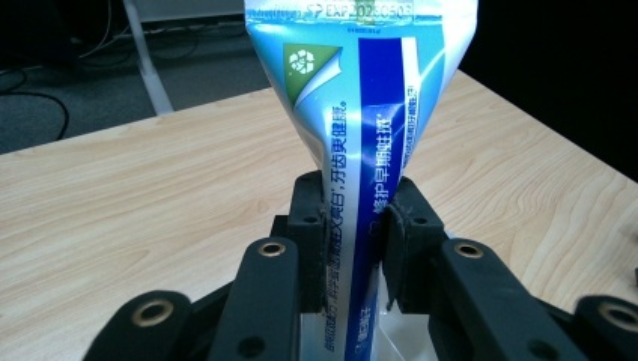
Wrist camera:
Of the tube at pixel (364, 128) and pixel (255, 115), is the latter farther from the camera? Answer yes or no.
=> Yes
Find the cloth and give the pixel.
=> Cloth not found
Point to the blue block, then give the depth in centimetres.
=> Blue block not found
